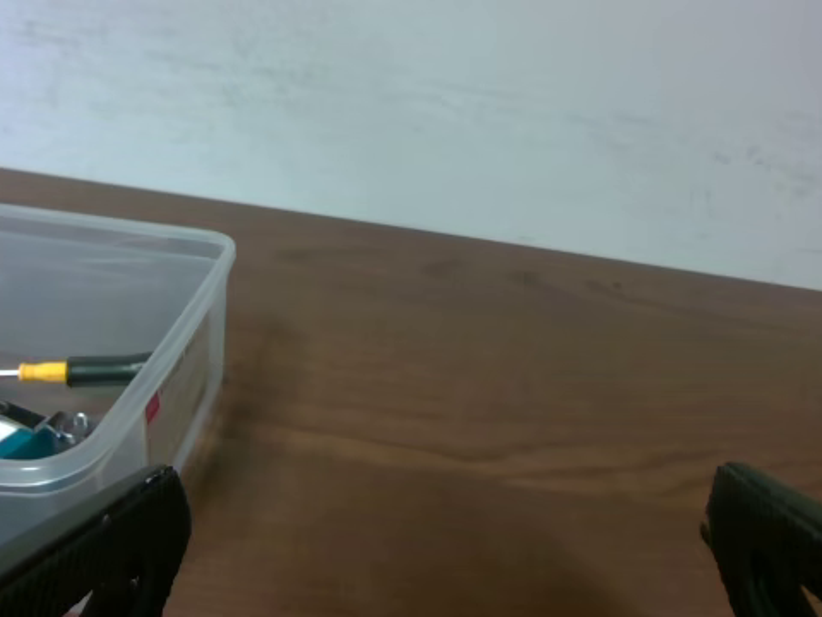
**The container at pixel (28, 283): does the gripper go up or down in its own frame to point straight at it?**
Down.

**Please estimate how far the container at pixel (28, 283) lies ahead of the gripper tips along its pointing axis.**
23.1 centimetres.

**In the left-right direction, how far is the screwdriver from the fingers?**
Left 20.0 centimetres.

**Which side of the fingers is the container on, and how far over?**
Left 24.5 centimetres.

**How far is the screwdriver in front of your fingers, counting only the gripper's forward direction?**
19.7 centimetres.

